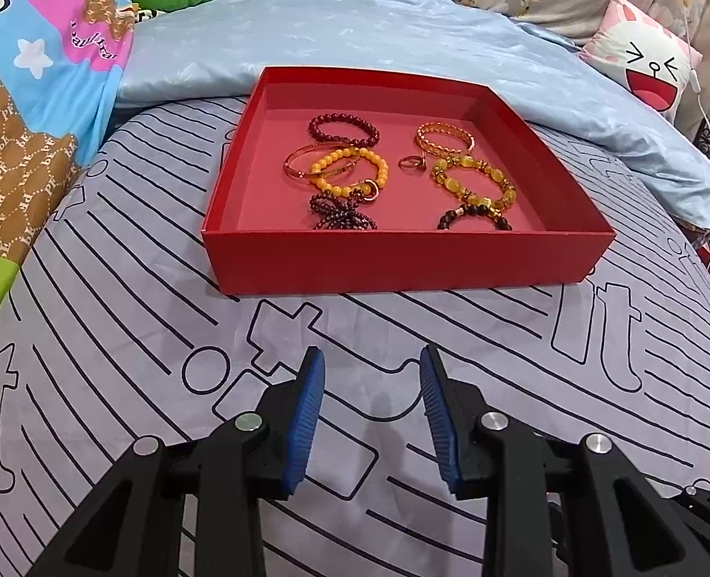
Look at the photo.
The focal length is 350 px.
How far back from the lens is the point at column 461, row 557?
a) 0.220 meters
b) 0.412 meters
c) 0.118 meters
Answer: c)
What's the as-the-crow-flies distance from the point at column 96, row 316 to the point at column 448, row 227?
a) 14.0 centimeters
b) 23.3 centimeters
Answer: b)
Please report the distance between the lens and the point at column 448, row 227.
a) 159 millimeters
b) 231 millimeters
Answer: b)
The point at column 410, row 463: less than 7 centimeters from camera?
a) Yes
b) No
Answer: b)
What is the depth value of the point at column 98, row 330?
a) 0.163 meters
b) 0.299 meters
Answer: a)
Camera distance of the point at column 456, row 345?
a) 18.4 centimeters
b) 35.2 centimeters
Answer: a)
